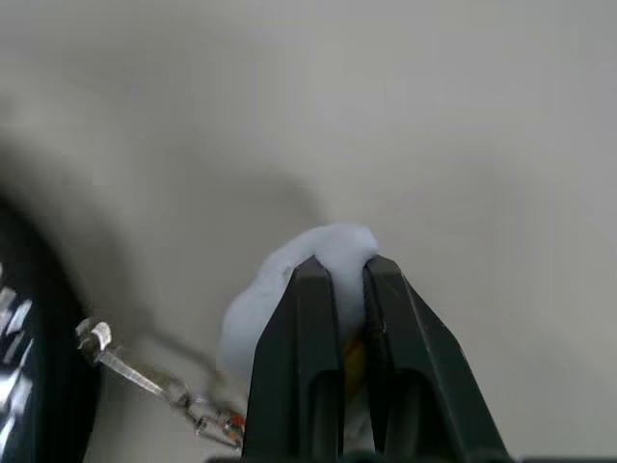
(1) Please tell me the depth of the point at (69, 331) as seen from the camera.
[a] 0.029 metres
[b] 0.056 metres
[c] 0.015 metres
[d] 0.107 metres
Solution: d
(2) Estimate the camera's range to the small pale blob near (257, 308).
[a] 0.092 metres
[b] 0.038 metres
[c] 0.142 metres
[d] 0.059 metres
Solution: a
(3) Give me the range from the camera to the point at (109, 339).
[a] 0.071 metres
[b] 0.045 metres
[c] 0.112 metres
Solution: c
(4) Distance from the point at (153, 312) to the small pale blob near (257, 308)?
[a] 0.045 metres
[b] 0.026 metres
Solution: a
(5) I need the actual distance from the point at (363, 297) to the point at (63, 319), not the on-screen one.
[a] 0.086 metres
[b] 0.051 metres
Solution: a
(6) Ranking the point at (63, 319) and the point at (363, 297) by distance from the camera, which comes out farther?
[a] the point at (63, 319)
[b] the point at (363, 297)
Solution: a
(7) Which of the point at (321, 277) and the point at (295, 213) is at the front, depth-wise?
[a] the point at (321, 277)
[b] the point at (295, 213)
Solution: a
